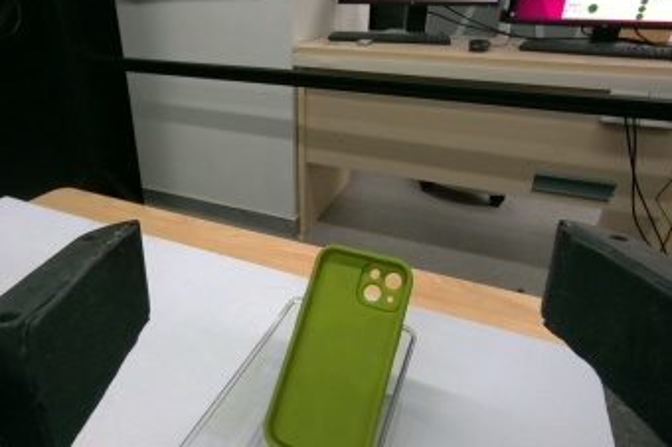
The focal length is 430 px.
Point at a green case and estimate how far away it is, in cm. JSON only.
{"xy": [325, 406], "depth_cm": 29.9}
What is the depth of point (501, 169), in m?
1.35
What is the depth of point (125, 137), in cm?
157.4
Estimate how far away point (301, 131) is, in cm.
157.0
